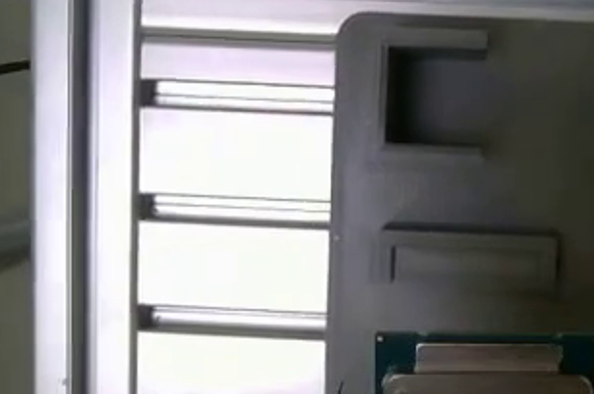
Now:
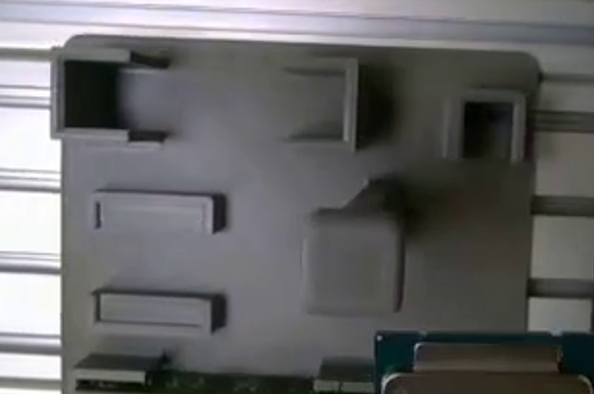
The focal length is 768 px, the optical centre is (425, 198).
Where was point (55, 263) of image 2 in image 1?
[317, 323]
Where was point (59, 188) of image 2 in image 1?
[327, 222]
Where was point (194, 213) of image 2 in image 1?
[527, 260]
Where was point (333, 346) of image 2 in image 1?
out of view
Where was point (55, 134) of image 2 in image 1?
[376, 152]
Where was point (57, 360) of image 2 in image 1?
out of view
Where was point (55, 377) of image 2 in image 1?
out of view
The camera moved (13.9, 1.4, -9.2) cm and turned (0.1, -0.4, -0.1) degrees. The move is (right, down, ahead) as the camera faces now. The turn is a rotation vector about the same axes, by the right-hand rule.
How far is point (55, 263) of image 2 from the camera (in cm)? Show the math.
In image 1: (317, 323)
Lens distortion: small
With the camera's turn undone = (317, 323) rotated by (-0.1, 0.4, 0.1) degrees = (322, 324)
Parallax in x = 322 - 55 = 267 px
Pixels from centre = 322 - 425 = -103 px
Depth = (focal length * move right - pixels from centre * move ahead) / parallax = (768 * 13.9 - (-103) * (-9.2)) / 267 = (10675.2 - 947.6) / 267 = 9727.6 / 267 = 36.4 cm
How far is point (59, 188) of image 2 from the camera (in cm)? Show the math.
In image 1: (327, 222)
Lens distortion: small
With the camera's turn undone = (327, 222) rotated by (-0.1, 0.4, 0.1) degrees = (332, 223)
Parallax in x = 332 - 59 = 273 px
Pixels from centre = 332 - 425 = -93 px
Depth = (focal length * move right - pixels from centre * move ahead) / parallax = (768 * 13.9 - (-93) * (-9.2)) / 273 = (10675.2 - 855.6) / 273 = 9819.6 / 273 = 36.0 cm
